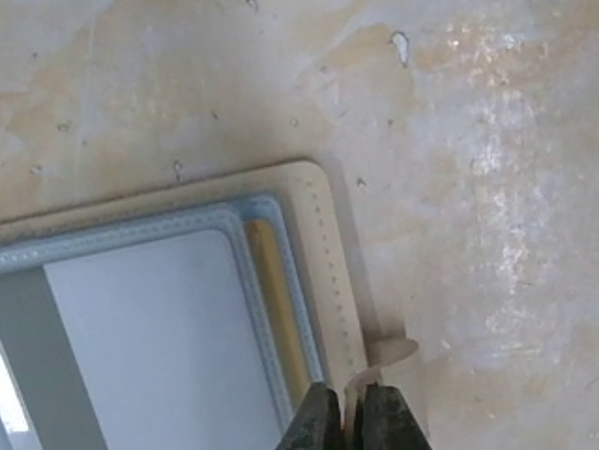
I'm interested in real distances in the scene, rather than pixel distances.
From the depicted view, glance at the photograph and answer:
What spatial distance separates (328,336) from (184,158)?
0.05 m

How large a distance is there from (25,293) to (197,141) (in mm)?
45

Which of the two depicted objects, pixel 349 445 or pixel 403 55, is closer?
pixel 349 445

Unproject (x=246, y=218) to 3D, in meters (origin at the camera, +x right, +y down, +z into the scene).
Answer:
(-0.010, -0.001, 0.166)

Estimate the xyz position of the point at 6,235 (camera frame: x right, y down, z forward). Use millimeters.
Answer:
(-57, 2, 166)

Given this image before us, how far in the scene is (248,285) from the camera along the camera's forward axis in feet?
0.55

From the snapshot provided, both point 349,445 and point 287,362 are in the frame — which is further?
point 287,362

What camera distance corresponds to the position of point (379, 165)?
0.539ft

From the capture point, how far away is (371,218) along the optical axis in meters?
0.17

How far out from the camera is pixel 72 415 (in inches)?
6.57

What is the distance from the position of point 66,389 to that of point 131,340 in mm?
17

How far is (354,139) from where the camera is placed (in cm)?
16.3

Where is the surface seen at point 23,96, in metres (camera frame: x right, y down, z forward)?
(-0.051, -0.024, 0.161)

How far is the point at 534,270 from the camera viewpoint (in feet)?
0.56

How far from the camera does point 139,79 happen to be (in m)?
0.16

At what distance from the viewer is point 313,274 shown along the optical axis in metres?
0.17

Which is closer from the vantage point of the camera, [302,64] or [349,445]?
[349,445]

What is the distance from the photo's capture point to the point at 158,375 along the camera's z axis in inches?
6.54

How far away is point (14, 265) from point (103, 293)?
0.70 inches

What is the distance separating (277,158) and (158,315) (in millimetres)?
39

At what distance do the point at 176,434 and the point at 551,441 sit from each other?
3.30 inches
